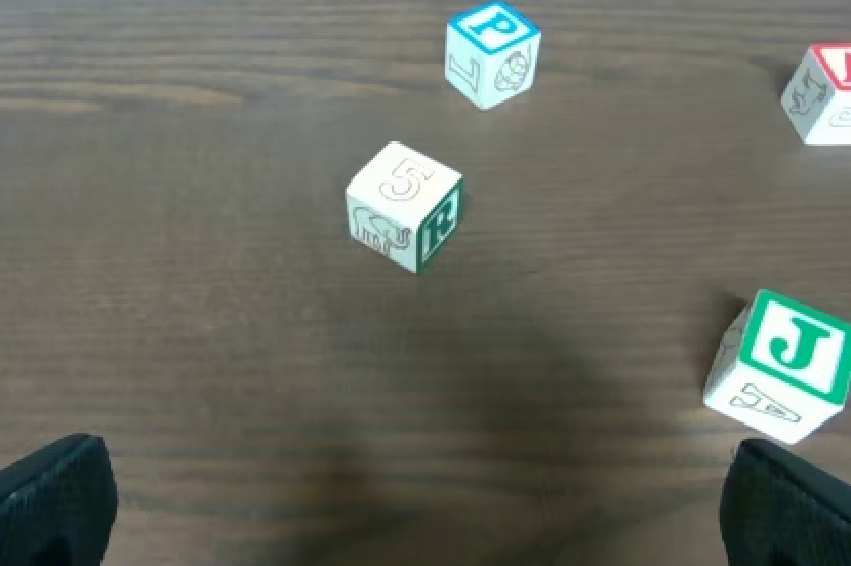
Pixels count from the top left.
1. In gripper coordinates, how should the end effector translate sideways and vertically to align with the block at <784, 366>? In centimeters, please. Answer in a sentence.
Aligning the claw with the block at <784, 366> in the gripper's own frame takes 10.7 cm right and 4.5 cm down.
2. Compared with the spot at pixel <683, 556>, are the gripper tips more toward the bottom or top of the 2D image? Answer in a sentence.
The gripper tips are nearer the top of the 2D image than the spot at pixel <683, 556>.
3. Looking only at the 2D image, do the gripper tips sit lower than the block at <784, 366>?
Yes.
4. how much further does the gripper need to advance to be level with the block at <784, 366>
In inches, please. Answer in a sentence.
Moving straight along its axis, the tool tip reaches the level of the block at <784, 366> after 3.3 in.
